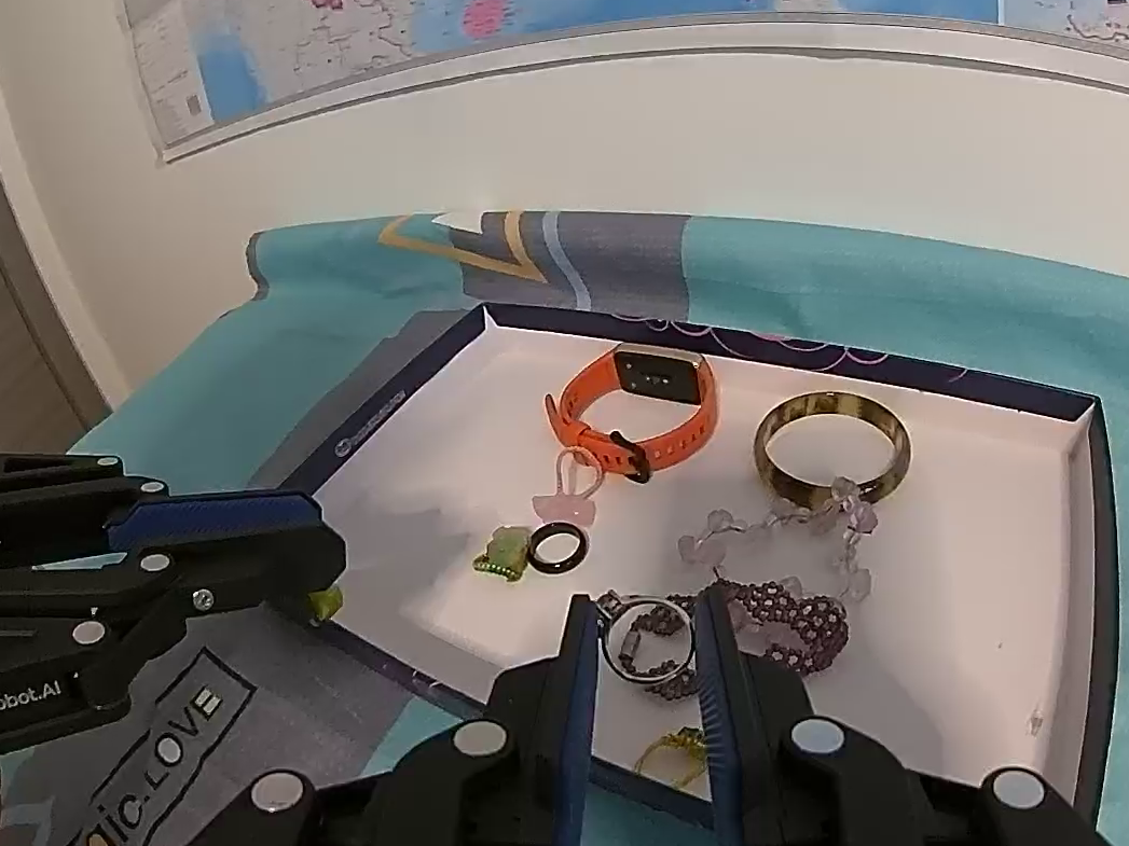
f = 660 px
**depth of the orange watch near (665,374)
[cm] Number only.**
28.5

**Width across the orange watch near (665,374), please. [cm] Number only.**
6.4

